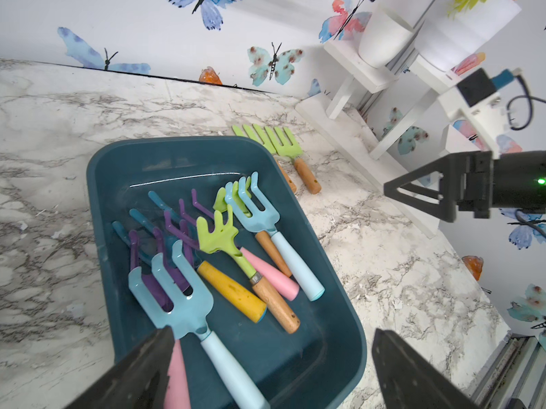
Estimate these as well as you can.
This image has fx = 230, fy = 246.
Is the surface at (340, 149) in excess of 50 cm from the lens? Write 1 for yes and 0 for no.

1

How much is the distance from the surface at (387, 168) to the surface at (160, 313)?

About 61.8 cm.

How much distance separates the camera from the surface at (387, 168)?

About 63.4 cm.

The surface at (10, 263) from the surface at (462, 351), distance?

About 68.7 cm.

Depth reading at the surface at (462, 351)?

About 42.4 cm.

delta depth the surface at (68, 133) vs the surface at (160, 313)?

About 9.3 cm.

